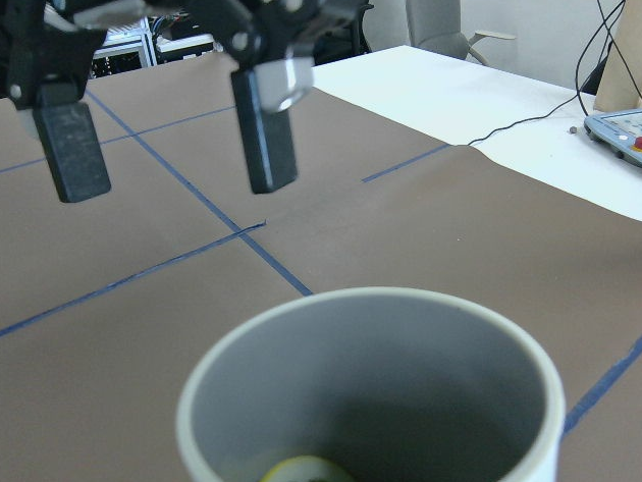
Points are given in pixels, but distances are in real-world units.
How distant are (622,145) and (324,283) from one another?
0.734 metres

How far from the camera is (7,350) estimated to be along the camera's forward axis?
456mm

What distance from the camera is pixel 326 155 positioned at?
0.774 m

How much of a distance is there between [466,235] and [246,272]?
0.272 m

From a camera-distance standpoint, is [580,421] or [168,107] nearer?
[580,421]

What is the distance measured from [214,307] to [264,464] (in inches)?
14.92

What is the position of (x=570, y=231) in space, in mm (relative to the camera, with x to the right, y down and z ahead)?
(306, -11, 579)

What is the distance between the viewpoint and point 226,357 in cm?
12.2

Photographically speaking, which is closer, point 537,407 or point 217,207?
point 537,407

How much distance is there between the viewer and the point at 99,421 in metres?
0.391

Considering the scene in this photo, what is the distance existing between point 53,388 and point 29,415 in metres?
0.028

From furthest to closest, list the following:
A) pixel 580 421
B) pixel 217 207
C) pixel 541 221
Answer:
pixel 217 207, pixel 541 221, pixel 580 421

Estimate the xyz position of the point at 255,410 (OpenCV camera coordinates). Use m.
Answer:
(-0.018, 0.046, 0.128)

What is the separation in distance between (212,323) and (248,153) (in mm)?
275

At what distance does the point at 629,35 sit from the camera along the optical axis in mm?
1022

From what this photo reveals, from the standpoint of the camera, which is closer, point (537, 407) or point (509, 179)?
point (537, 407)

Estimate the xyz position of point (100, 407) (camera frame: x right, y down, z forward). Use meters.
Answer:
(-0.189, 0.142, 0.402)

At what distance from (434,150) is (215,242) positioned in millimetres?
399

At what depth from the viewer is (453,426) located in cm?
13.2

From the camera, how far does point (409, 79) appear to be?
1351 mm

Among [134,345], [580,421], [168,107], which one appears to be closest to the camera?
[580,421]

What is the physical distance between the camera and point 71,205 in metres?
0.679

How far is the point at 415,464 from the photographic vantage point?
0.470ft
